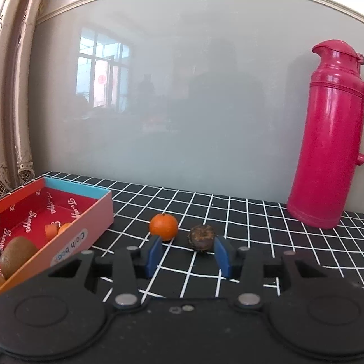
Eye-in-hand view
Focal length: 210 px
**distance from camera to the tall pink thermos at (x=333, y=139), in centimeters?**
Approximately 30.6 cm.

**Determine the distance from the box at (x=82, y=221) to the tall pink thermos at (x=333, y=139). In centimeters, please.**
Approximately 43.3 cm.

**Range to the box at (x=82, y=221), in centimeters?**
Approximately 24.5 cm.

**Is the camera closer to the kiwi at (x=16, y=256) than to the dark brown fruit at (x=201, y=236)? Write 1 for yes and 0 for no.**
1

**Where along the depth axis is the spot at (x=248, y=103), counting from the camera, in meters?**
Approximately 0.424 m.

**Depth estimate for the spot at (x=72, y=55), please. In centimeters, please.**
Approximately 46.8 cm.

